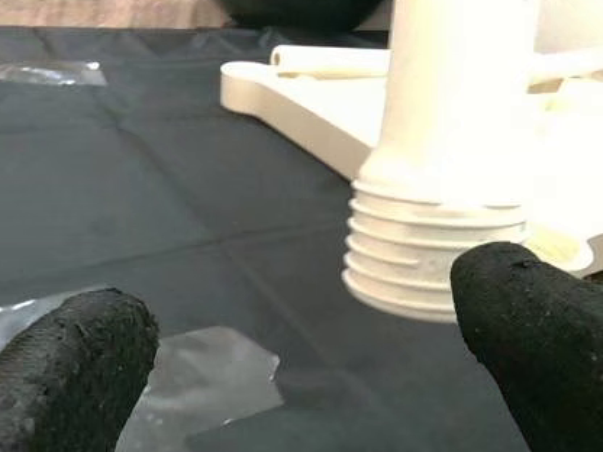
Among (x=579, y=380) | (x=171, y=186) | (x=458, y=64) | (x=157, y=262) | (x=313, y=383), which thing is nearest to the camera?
(x=579, y=380)

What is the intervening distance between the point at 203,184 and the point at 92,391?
1.109ft

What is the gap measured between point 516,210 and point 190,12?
96.2 cm

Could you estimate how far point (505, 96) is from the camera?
16.7 cm

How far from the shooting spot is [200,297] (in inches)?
11.68

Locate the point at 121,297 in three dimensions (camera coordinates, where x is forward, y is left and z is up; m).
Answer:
(0.094, 0.030, -0.012)

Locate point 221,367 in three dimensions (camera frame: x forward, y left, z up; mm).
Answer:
(255, 36, -64)

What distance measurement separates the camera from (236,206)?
38.6 centimetres

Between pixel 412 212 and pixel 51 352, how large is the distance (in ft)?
0.373

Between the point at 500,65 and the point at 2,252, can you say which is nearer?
the point at 500,65

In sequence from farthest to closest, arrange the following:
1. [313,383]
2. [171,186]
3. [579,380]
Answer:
[171,186]
[313,383]
[579,380]

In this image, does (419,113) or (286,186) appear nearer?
(419,113)

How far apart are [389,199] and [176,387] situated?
0.132 meters

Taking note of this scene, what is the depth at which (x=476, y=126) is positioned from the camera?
6.60 inches

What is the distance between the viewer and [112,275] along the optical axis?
302 mm

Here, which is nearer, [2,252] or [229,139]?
[2,252]

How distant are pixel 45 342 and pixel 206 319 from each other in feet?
0.696

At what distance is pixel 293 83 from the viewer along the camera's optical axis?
54.5cm

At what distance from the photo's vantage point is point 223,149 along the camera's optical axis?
458 millimetres

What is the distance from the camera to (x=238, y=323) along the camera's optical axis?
0.283m

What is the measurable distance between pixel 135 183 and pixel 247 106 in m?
0.164

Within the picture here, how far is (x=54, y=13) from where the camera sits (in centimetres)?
98.2

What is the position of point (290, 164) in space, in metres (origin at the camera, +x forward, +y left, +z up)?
(0.450, 0.009, 0.047)
